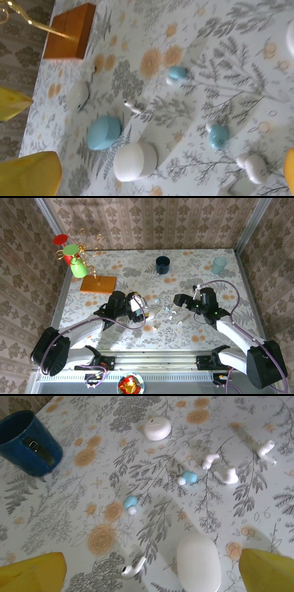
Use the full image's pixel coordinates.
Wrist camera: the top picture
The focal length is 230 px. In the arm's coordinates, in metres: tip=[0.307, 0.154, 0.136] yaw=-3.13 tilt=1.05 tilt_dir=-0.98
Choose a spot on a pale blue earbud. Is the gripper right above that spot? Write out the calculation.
Pale blue earbud: pixel (218, 135)
Spot straight below the gripper: (278, 159)
Offset right in the picture ≈ -0.044 m
Offset up in the picture ≈ 0.023 m
Picture right, in the arm's axes = (cos(yaw), sin(yaw)) = (cos(-3.13), sin(-3.13)) = (-1.000, -0.012)
Picture up, in the arm's axes = (-sin(yaw), cos(yaw)) = (0.012, -1.000)
Move = offset right · picture right + offset up · picture up = -0.044 · (-1.000, -0.012) + 0.023 · (0.012, -1.000) = (0.044, -0.022) m
Target = tip + move = (0.307, 0.154) + (0.044, -0.022) = (0.351, 0.132) m
Distance to move = √(0.044² + (-0.022)²) = 0.049 m
Lined up (within 0.02 m)? 0.049 ≥ 0.02, so no
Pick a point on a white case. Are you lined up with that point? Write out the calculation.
White case: pixel (135, 161)
Spot straight below the gripper: (278, 159)
Offset right in the picture ≈ -0.149 m
Offset up in the picture ≈ 0.002 m
Picture right, in the arm's axes = (cos(yaw), sin(yaw)) = (cos(-3.13), sin(-3.13)) = (-1.000, -0.012)
Picture up, in the arm's axes = (-sin(yaw), cos(yaw)) = (0.012, -1.000)
Move = offset right · picture right + offset up · picture up = -0.149 · (-1.000, -0.012) + 0.002 · (0.012, -1.000) = (0.149, 0.000) m
Target = tip + move = (0.307, 0.154) + (0.149, 0.000) = (0.456, 0.154) m
Distance to move = √(0.149² + 0.000²) = 0.149 m
Lined up (within 0.02 m)? 0.149 ≥ 0.02, so no
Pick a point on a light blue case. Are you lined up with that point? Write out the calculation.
Light blue case: pixel (103, 132)
Spot straight below the gripper: (278, 159)
Offset right in the picture ≈ -0.212 m
Offset up in the picture ≈ 0.039 m
Picture right, in the arm's axes = (cos(yaw), sin(yaw)) = (cos(-3.13), sin(-3.13)) = (-1.000, -0.012)
Picture up, in the arm's axes = (-sin(yaw), cos(yaw)) = (0.012, -1.000)
Move = offset right · picture right + offset up · picture up = -0.212 · (-1.000, -0.012) + 0.039 · (0.012, -1.000) = (0.212, -0.036) m
Target = tip + move = (0.307, 0.154) + (0.212, -0.036) = (0.519, 0.118) m
Distance to move = √(0.212² + (-0.036)²) = 0.215 m
Lined up (within 0.02 m)? 0.215 ≥ 0.02, so no
